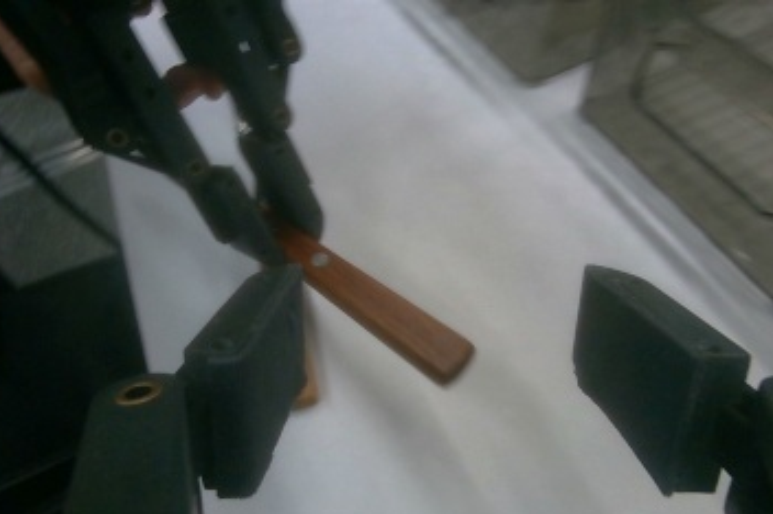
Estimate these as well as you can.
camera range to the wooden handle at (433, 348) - 15 centimetres.
